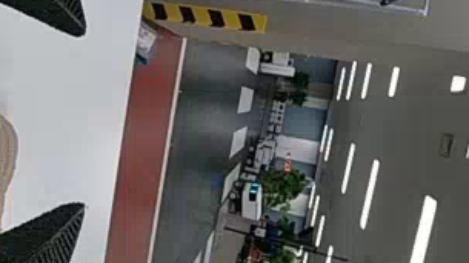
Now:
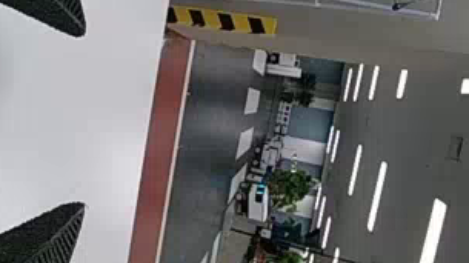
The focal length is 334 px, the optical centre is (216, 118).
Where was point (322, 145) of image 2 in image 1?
[315, 144]
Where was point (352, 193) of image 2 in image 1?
[346, 191]
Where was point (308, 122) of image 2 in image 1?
[302, 121]
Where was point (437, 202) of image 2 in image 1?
[428, 199]
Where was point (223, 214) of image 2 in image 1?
[217, 213]
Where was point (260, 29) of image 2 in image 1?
[250, 26]
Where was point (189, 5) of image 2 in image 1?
[179, 1]
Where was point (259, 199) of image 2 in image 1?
[252, 198]
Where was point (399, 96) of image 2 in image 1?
[390, 94]
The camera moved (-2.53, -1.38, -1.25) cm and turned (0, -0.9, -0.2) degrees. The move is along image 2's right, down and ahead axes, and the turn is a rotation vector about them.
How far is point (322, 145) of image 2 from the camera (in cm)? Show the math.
Match in image 1: (315, 144)
Lens distortion: small
Without the rotation = (315, 144) rotated by (0, 0.9, 0.2) degrees = (321, 144)
Disparity in x = 321 - 322 = -1 px, too small to triangulate
Estimated depth ~ 1287.3 cm
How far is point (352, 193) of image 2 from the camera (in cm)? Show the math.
Match in image 1: (346, 191)
Lens distortion: small
Without the rotation = (346, 191) rotated by (0, 0.9, 0.2) degrees = (352, 192)
Disparity in y = 192 - 193 = -1 px, too small to triangulate
Estimated depth ~ 778.8 cm
